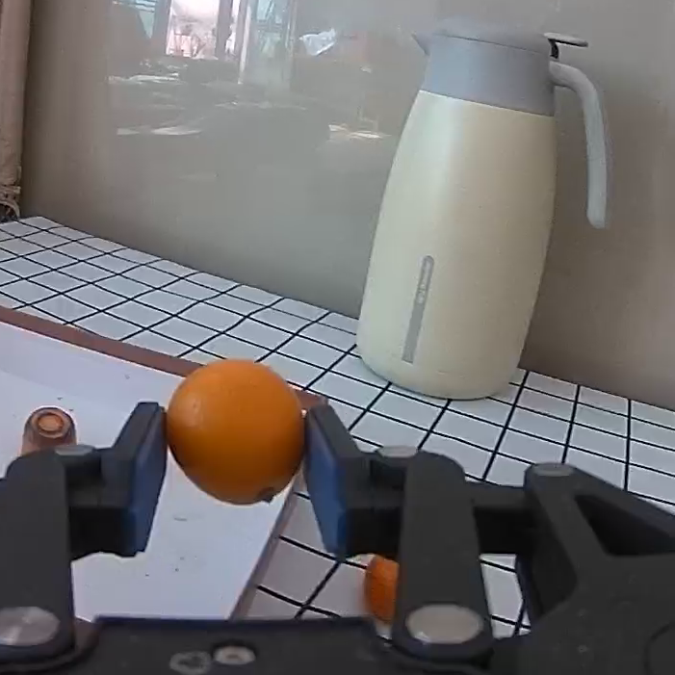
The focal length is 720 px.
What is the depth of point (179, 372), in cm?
42.4
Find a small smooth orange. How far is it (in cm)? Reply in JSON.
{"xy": [234, 421], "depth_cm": 13.5}
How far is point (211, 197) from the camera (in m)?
0.757
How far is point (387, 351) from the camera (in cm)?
52.5
